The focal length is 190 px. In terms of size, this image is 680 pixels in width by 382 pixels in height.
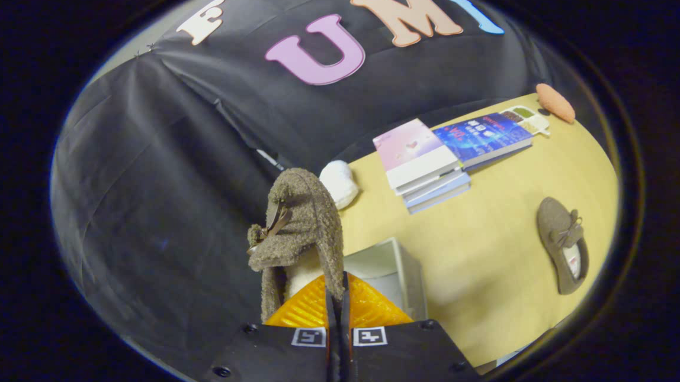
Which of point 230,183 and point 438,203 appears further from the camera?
point 230,183

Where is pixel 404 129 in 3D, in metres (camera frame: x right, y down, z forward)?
(0.188, -0.210, 0.521)

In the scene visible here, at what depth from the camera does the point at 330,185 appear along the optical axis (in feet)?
1.76

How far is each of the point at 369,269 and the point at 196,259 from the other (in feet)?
1.68

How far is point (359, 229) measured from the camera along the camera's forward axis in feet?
1.66

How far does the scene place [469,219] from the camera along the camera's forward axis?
0.35 m

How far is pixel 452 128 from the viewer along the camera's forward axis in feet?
1.51

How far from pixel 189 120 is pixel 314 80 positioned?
0.51 metres

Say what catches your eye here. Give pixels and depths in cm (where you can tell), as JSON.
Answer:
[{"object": "white storage box", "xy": [406, 271], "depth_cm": 21.4}, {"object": "brown fuzzy shoe", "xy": [299, 224]}, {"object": "blue book", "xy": [483, 136], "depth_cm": 38.4}, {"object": "yellow table", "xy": [488, 265], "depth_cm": 25.7}]

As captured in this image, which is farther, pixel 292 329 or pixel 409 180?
pixel 409 180

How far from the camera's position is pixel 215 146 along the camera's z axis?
61.5cm

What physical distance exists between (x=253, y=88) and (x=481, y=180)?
0.84 meters

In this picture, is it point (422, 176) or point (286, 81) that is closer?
point (422, 176)

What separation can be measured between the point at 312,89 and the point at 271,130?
0.850ft

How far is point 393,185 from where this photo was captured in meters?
0.40

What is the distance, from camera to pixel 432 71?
0.52 m

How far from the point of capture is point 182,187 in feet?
1.55

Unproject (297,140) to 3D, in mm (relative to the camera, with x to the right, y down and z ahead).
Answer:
(-179, -249, 789)
